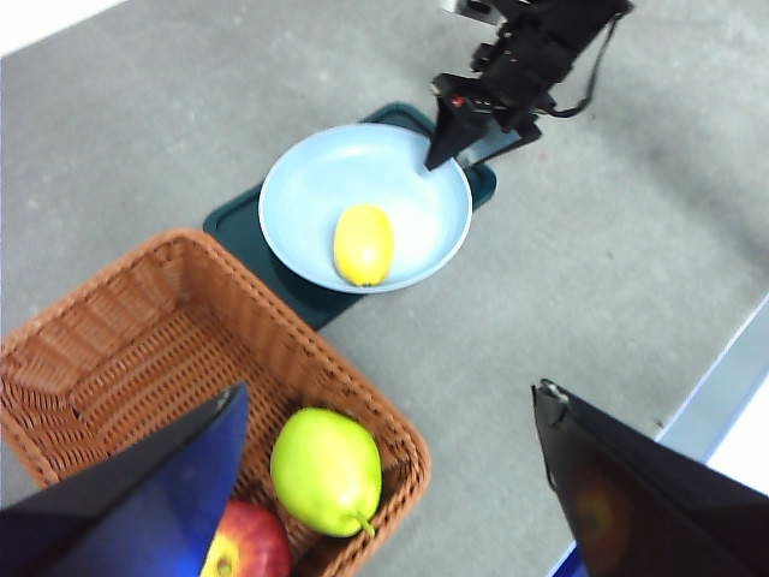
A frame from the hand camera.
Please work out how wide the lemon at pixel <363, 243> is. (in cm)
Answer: 5.4 cm
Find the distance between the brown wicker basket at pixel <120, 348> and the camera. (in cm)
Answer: 46.3 cm
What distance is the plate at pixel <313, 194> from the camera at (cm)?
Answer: 55.6 cm
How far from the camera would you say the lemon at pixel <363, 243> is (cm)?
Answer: 46.9 cm
